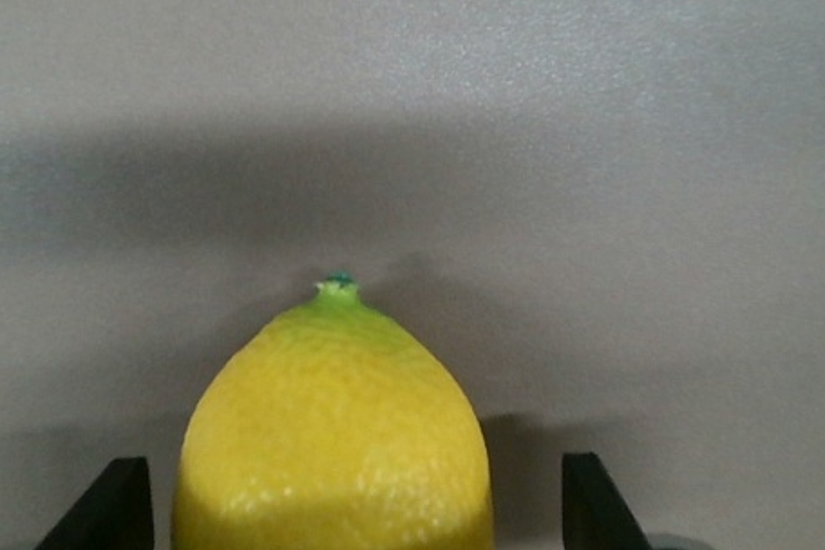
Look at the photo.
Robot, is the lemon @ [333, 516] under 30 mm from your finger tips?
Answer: No
